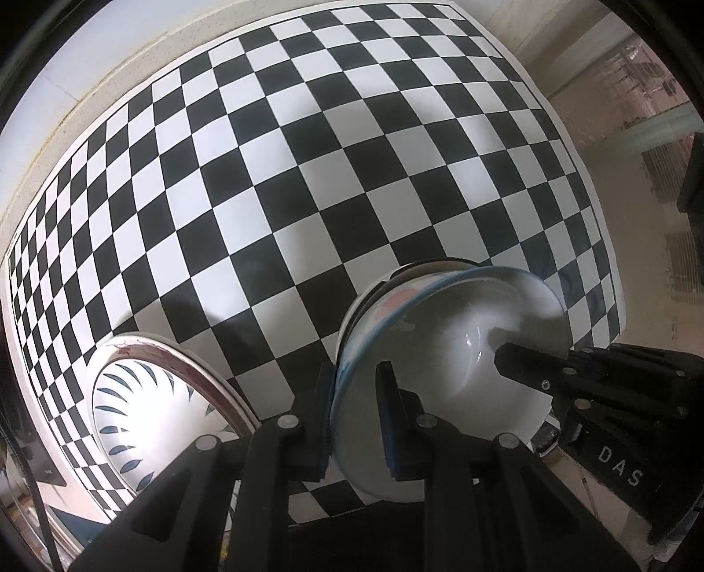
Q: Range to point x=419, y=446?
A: around 67 mm
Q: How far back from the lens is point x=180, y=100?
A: around 180 mm
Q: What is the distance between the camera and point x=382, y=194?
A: around 199 mm
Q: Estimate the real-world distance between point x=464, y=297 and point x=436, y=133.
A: around 156 mm
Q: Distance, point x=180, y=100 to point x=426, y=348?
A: around 327 mm
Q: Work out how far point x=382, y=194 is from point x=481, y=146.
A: around 115 mm
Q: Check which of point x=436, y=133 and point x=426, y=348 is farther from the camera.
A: point x=436, y=133
